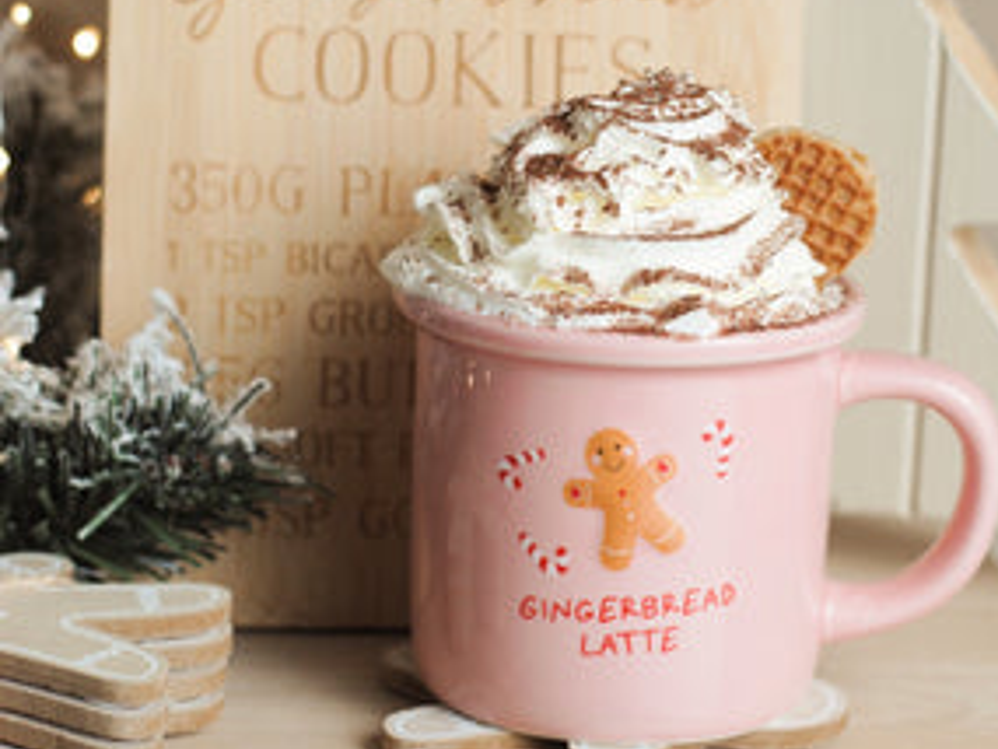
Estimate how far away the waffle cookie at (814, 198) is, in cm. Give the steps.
Opposite edges: (771, 130), (843, 275)
True size ≈ 3.4 cm
Size in the image = √((843 - 771)² + (275 - 130)²) = 162 px
Focal length ≈ 3610 px
Depth = focal length × true size / size in the image = 3610 × 3.4 / 162 = 75.8 cm
